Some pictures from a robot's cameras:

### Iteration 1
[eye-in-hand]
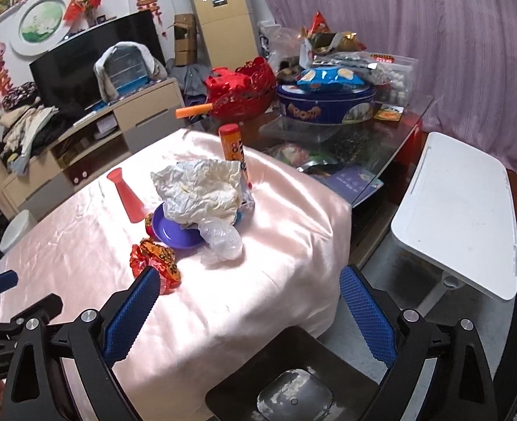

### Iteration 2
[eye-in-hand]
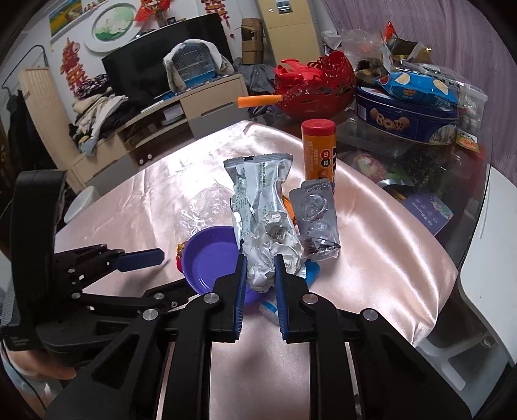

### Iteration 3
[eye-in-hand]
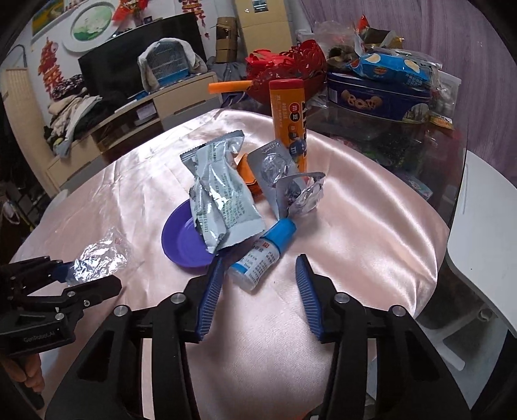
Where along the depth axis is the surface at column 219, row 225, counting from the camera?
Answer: Looks like 13.0 centimetres.
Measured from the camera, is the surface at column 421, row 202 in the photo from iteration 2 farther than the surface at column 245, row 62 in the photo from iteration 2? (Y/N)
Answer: N.
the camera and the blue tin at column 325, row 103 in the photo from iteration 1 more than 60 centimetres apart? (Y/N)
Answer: N.
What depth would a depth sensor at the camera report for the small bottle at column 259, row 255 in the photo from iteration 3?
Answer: About 11.6 centimetres from the camera.
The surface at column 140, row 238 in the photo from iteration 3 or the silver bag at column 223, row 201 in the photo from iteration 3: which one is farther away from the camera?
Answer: The surface at column 140, row 238 in the photo from iteration 3 is the more distant one.
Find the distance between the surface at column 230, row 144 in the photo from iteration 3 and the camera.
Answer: Roughly 16.9 centimetres.
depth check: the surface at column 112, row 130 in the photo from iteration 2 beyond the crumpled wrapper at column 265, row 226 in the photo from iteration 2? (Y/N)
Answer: Y.
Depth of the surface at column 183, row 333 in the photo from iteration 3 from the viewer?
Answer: That's 6.2 centimetres.
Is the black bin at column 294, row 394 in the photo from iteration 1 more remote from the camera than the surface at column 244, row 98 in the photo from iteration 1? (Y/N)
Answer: N.
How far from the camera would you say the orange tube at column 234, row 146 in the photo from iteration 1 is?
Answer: The orange tube at column 234, row 146 in the photo from iteration 1 sits about 29.2 centimetres away.
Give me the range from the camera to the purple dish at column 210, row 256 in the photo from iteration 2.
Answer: Around 16.3 centimetres.
